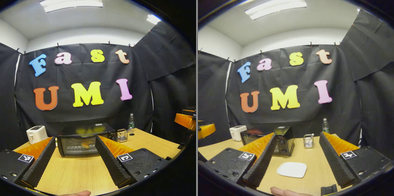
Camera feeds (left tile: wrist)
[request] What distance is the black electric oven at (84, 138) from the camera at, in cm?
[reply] Approximately 39.3 centimetres.
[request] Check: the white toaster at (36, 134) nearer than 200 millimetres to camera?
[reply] No.
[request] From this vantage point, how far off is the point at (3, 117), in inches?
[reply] Maybe 17.9 inches.
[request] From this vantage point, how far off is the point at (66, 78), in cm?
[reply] I'd estimate 94.0 centimetres.
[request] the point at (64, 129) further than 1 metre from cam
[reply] No.
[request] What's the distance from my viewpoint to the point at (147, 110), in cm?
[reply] Roughly 101.9 centimetres from the viewpoint.
